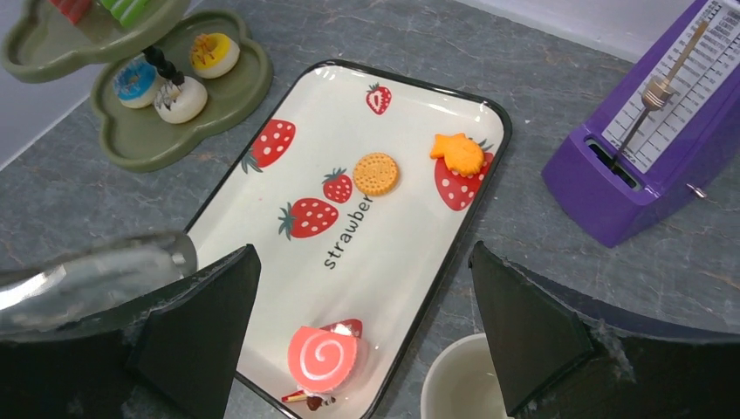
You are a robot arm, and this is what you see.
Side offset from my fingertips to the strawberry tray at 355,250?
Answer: 0.4in left
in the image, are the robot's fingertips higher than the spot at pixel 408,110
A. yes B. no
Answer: B
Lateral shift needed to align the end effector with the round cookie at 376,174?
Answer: 0.4in right
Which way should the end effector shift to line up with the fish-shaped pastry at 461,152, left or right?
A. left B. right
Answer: B
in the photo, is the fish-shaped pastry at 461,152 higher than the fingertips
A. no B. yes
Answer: B
